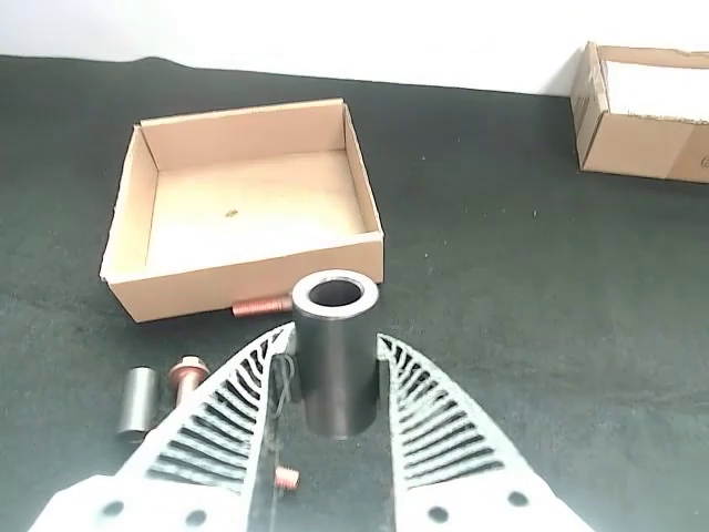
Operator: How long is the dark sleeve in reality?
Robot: About 0.041m
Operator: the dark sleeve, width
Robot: About 0.019m
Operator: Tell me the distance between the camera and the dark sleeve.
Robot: About 0.110m
